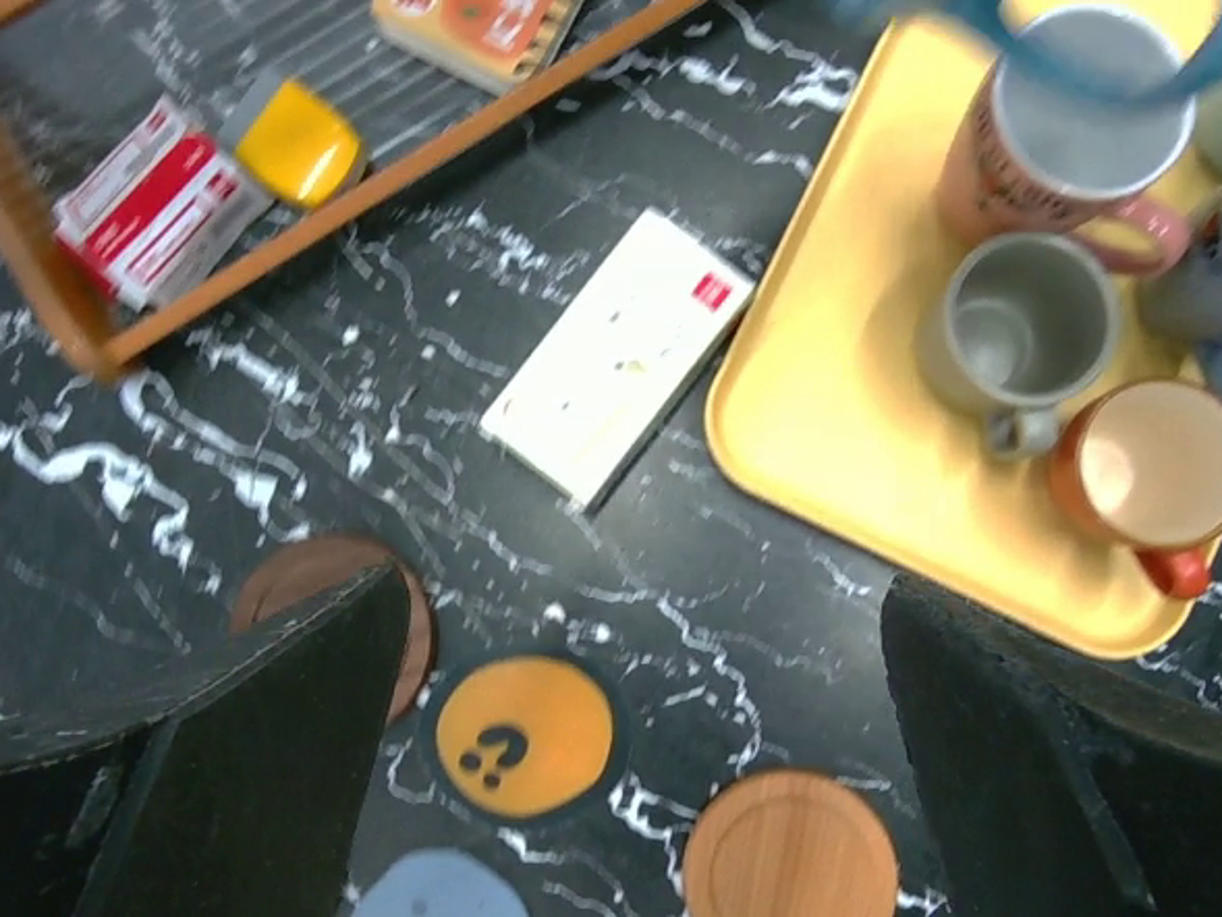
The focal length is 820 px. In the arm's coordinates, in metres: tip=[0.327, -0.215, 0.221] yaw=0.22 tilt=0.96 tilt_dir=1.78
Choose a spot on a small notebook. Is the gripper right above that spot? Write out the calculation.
Small notebook: pixel (490, 34)
Spot straight below the gripper: (640, 572)
Gap right in the picture ≈ -0.066 m
Gap up in the picture ≈ 0.235 m
Picture right, in the arm's axes = (cos(yaw), sin(yaw)) = (cos(0.22), sin(0.22)) = (0.976, 0.218)
Picture up, in the arm's axes = (-sin(yaw), cos(yaw)) = (-0.218, 0.976)
Move = gap right × picture right + gap up × picture up = -0.066 × (0.976, 0.218) + 0.235 × (-0.218, 0.976) = (-0.116, 0.215) m
Target = tip + move = (0.327, -0.215) + (-0.116, 0.215) = (0.211, 0.000) m
Distance to move = √((-0.116)² + 0.215²) = 0.244 m
Lined up (within 0.02 m)? 0.244 ≥ 0.02, so no
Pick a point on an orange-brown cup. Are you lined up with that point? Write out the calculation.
Orange-brown cup: pixel (1150, 465)
Spot straight below the gripper: (640, 572)
Gap right in the picture ≈ 0.206 m
Gap up in the picture ≈ 0.044 m
Picture right, in the arm's axes = (cos(yaw), sin(yaw)) = (cos(0.22), sin(0.22)) = (0.976, 0.218)
Picture up, in the arm's axes = (-sin(yaw), cos(yaw)) = (-0.218, 0.976)
Move = gap right × picture right + gap up × picture up = 0.206 × (0.976, 0.218) + 0.044 × (-0.218, 0.976) = (0.191, 0.088) m
Target = tip + move = (0.327, -0.215) + (0.191, 0.088) = (0.518, -0.127) m
Distance to move = √(0.191² + 0.088²) = 0.210 m
Lined up (within 0.02 m)? 0.210 ≥ 0.02, so no
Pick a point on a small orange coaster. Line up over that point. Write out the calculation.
Small orange coaster: pixel (791, 866)
Spot straight below the gripper: (640, 572)
Gap right in the picture ≈ 0.064 m
Gap up in the picture ≈ -0.122 m
Picture right, in the arm's axes = (cos(yaw), sin(yaw)) = (cos(0.22), sin(0.22)) = (0.976, 0.218)
Picture up, in the arm's axes = (-sin(yaw), cos(yaw)) = (-0.218, 0.976)
Move = gap right × picture right + gap up × picture up = 0.064 × (0.976, 0.218) + (-0.122) × (-0.218, 0.976) = (0.089, -0.105) m
Target = tip + move = (0.327, -0.215) + (0.089, -0.105) = (0.416, -0.320) m
Distance to move = √(0.089² + (-0.105)²) = 0.138 m
Lined up before the move (within 0.02 m)? 0.138 ≥ 0.02, so no
